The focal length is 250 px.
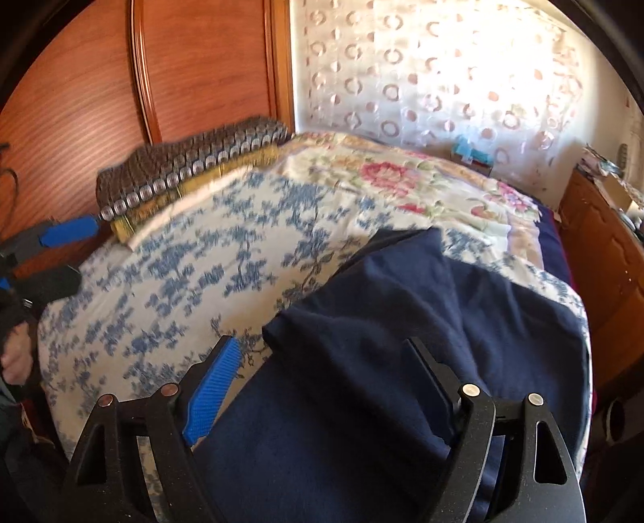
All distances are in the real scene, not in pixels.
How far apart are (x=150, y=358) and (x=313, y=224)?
0.255 metres

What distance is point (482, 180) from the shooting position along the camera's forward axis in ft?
3.366

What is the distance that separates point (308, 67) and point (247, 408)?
236.9 centimetres

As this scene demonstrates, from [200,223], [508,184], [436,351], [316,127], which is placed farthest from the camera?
[316,127]

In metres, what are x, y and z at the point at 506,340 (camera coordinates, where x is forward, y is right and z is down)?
(0.156, 0.148, 0.052)

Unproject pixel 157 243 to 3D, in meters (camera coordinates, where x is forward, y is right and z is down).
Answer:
(0.314, -0.240, -0.046)

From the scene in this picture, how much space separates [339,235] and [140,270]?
0.272 meters

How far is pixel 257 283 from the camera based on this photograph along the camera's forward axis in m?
0.265

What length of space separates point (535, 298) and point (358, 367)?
0.181 m

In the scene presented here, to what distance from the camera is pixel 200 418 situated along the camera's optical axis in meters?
0.067

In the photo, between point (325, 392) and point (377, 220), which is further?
point (377, 220)

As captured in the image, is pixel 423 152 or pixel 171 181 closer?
pixel 171 181

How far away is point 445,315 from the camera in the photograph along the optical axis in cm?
17.3

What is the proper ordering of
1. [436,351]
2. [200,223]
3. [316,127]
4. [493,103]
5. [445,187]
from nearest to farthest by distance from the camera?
[436,351] < [200,223] < [445,187] < [493,103] < [316,127]

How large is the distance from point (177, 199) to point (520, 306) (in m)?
0.439

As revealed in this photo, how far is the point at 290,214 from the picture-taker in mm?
348

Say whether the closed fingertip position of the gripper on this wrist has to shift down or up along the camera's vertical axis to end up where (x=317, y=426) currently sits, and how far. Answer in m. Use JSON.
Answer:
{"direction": "down", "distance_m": 0.062}

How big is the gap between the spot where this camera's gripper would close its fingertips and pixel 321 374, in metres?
0.040

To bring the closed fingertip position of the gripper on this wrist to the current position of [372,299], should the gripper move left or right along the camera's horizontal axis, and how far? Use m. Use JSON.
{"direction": "right", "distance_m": 0.038}

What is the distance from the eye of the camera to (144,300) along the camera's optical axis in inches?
9.71

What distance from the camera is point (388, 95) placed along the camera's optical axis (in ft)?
5.030

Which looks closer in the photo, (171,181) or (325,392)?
(325,392)

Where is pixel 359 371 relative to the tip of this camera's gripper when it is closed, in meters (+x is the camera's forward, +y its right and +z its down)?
(0.021, 0.023, 0.024)

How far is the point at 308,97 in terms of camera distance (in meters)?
1.830

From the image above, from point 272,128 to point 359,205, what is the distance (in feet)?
0.649

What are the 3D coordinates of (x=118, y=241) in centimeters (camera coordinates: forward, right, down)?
(32.1, -34.0, -5.6)

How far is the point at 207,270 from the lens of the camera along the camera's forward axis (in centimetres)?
28.0
